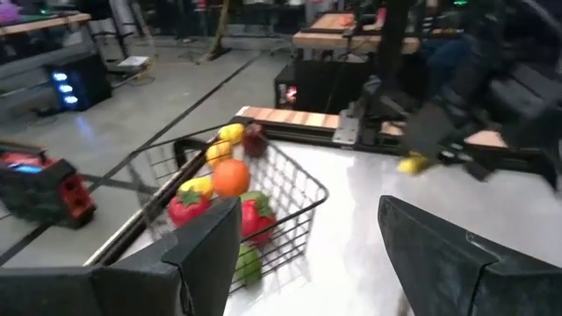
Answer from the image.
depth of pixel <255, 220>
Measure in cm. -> 43.0 cm
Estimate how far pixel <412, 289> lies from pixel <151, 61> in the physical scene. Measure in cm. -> 523.8 cm
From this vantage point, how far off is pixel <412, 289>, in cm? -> 8.5 cm
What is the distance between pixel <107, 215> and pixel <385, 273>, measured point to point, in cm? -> 181.3 cm
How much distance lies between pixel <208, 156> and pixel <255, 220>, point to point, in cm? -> 26.8 cm
